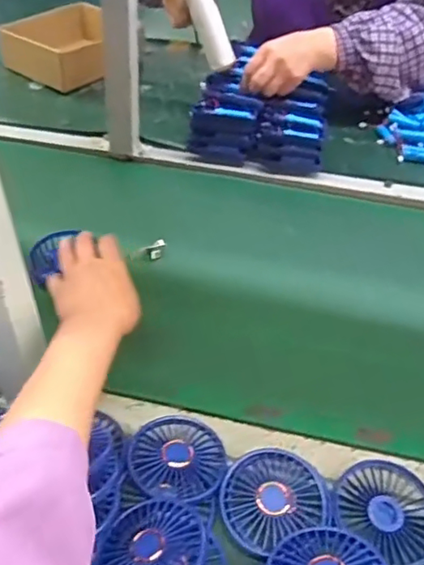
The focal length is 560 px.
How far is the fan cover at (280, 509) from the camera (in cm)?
48.4
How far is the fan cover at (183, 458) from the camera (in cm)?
51.1
